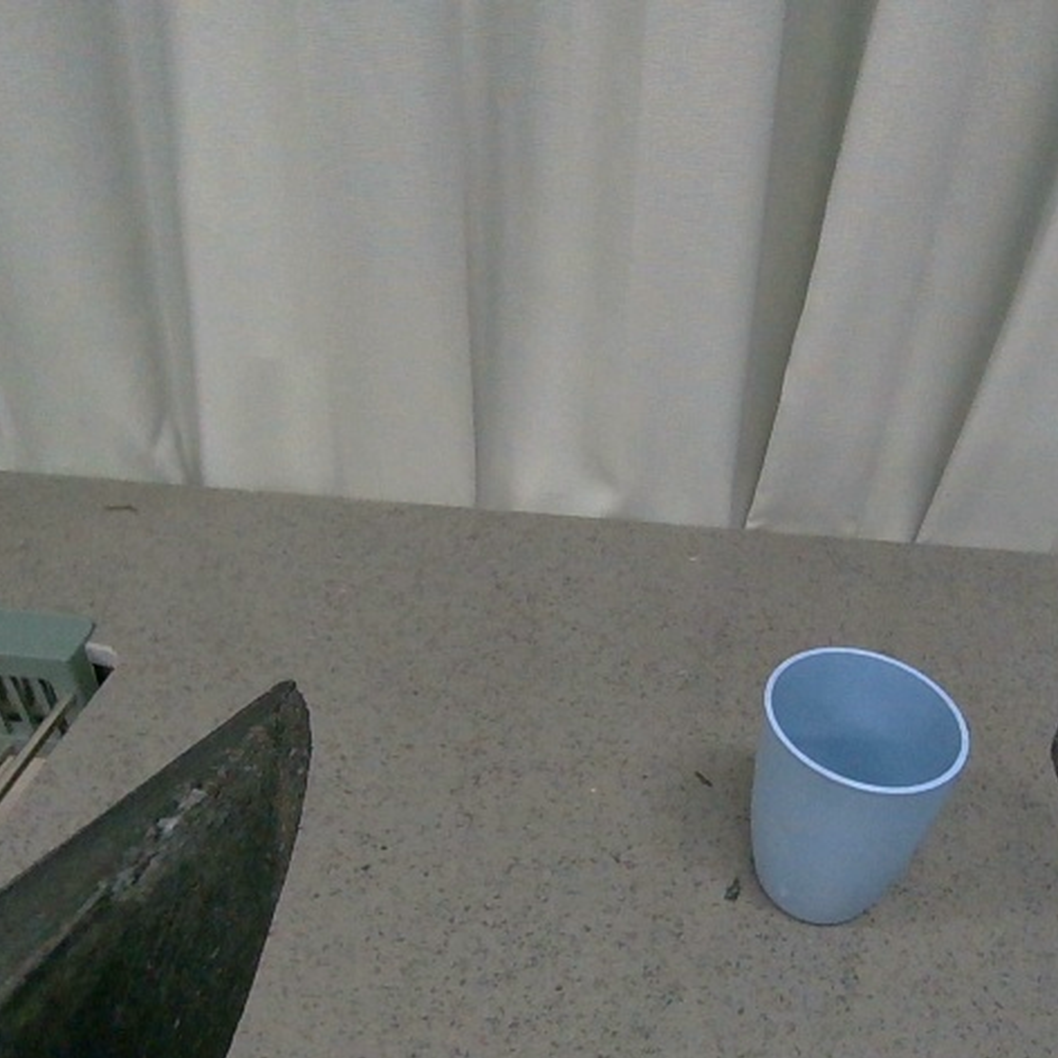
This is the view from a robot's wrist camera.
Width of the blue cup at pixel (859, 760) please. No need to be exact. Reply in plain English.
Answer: 7cm or so.
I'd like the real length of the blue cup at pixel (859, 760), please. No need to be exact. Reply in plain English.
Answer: Maybe 12cm.
